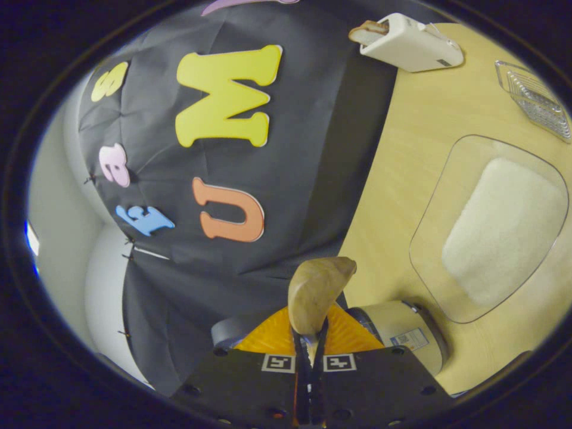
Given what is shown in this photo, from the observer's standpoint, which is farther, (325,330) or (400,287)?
(400,287)

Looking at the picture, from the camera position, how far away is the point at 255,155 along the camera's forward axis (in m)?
0.58

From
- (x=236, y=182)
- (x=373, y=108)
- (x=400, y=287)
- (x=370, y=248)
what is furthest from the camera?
(x=236, y=182)

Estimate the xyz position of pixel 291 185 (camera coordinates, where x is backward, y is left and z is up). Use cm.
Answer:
(-65.7, -1.8, 11.4)

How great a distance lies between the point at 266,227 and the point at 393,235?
1.623ft

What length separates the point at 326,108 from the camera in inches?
18.36

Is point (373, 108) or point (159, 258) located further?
point (159, 258)

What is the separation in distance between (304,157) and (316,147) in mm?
53

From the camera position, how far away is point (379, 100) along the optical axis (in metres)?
0.44

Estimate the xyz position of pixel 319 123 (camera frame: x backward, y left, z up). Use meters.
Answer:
(-0.502, -0.089, 0.298)

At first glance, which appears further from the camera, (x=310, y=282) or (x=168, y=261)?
(x=168, y=261)

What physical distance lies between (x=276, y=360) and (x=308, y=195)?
0.65 m

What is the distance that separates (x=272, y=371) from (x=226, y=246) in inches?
34.62

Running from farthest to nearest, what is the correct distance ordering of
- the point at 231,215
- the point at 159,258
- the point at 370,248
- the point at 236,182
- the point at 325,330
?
the point at 159,258, the point at 231,215, the point at 236,182, the point at 370,248, the point at 325,330

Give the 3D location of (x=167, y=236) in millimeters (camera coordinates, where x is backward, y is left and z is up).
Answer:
(-860, 609, -107)

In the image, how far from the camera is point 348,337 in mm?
81

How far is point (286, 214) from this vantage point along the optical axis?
749mm

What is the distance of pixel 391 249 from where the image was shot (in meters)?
0.46

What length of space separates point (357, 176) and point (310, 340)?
2.096ft

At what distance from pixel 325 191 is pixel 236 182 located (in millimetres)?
311

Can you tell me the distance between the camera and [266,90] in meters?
0.43

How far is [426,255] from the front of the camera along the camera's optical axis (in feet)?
1.09

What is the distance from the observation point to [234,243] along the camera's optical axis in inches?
33.95
